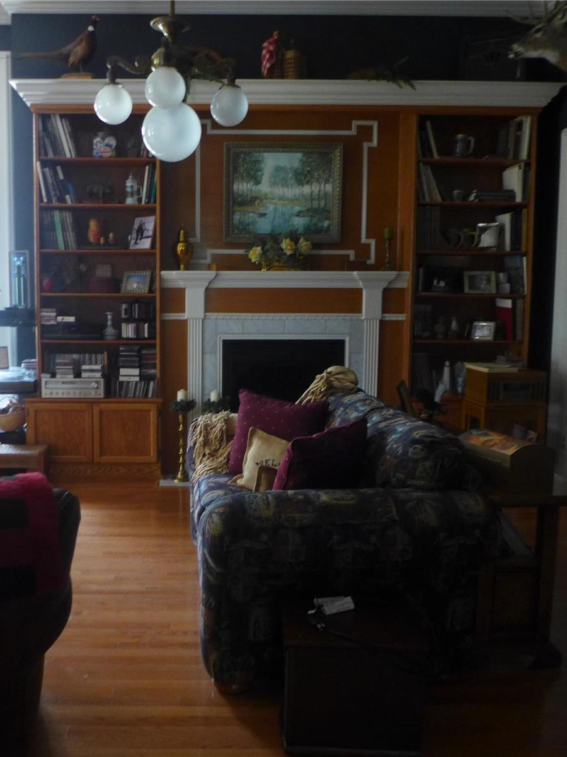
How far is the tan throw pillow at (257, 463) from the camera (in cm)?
276.7
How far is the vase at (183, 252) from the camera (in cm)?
485.1
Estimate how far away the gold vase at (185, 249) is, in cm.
485.1
